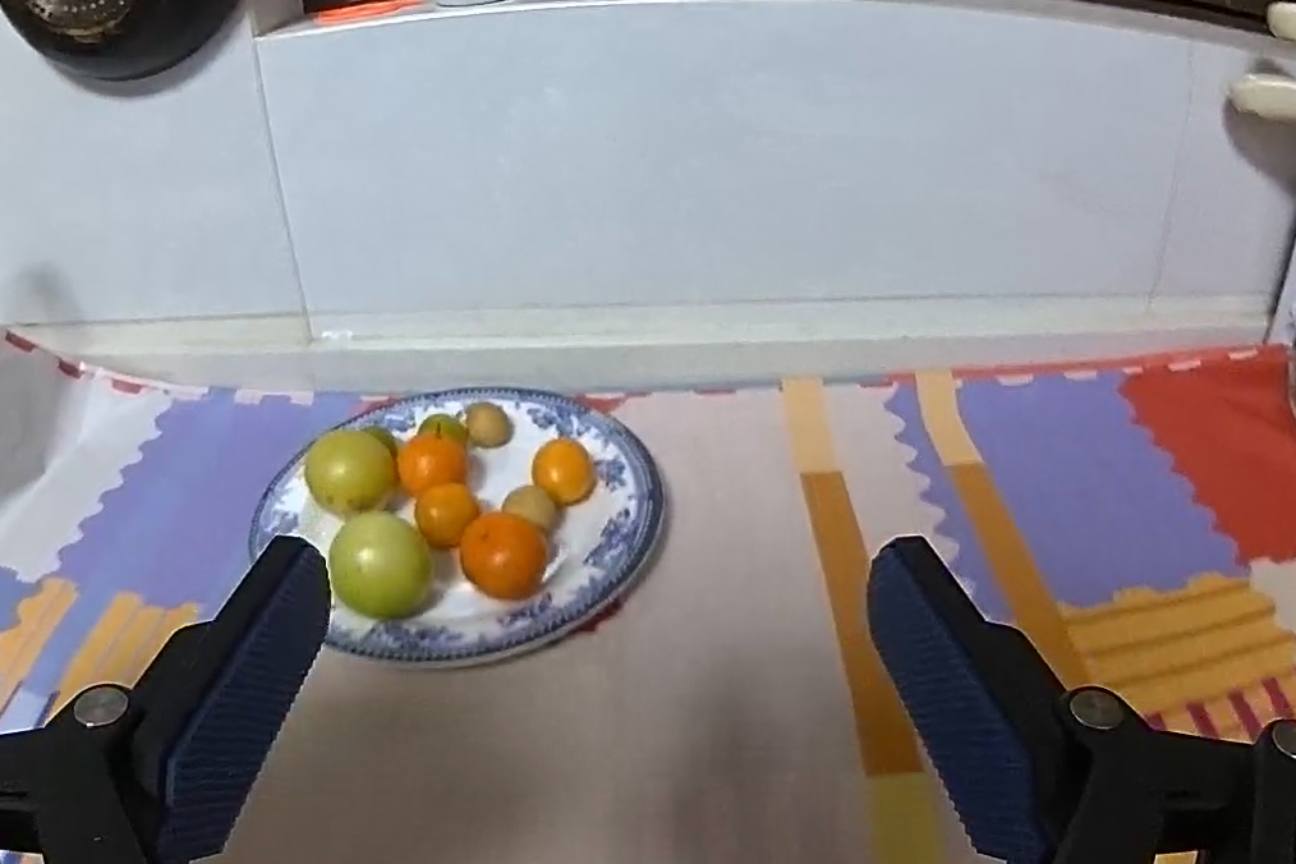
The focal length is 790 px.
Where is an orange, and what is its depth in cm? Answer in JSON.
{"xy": [505, 552], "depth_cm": 34.0}
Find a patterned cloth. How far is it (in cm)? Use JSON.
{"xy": [667, 853], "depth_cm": 23.4}
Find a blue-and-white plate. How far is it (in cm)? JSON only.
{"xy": [603, 541], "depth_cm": 37.6}
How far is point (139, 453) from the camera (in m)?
0.47
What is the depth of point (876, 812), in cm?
23.8
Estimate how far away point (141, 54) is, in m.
0.40
